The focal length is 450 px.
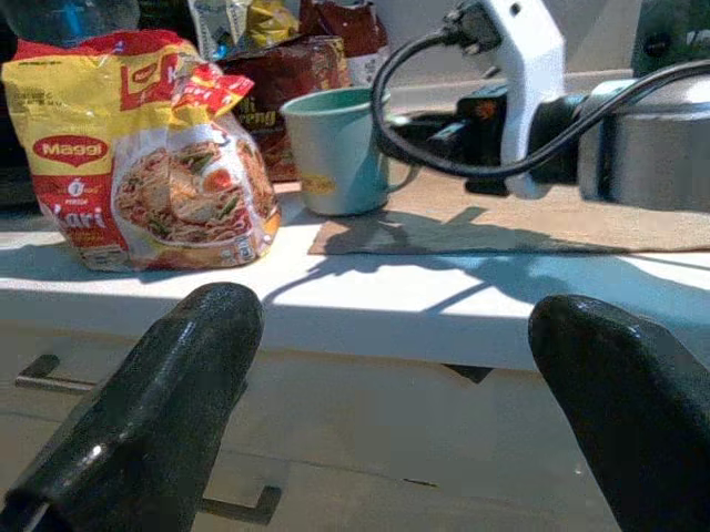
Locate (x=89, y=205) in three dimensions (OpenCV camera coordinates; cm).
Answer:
(-16.8, -3.9, 28.0)

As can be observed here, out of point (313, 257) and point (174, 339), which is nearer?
point (174, 339)

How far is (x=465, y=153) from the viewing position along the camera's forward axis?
0.803 ft

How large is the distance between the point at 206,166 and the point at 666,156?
22.8cm

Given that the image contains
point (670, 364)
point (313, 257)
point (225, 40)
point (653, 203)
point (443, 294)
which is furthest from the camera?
point (225, 40)

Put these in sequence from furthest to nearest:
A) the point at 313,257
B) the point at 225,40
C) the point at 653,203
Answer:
the point at 225,40 → the point at 313,257 → the point at 653,203

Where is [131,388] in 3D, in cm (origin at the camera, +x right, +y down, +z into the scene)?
(-3.1, 1.6, 6.2)

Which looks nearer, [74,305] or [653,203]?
[653,203]

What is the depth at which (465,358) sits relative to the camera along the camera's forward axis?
243 mm

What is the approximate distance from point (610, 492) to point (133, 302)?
283mm

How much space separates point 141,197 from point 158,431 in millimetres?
242

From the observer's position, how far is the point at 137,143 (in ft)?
0.87

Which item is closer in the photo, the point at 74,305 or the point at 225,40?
the point at 74,305

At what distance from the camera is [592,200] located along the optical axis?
22.4 centimetres

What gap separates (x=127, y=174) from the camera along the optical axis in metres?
0.27

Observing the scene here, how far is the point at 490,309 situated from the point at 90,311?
0.852ft

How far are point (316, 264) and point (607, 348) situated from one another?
229 millimetres

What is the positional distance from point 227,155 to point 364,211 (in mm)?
120

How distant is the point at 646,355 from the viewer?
6.9 centimetres

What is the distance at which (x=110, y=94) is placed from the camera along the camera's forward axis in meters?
0.27

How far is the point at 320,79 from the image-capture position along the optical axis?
1.475 feet

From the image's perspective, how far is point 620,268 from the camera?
256 mm

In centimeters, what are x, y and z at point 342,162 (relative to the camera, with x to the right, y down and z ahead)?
(-1.2, -7.9, 33.5)
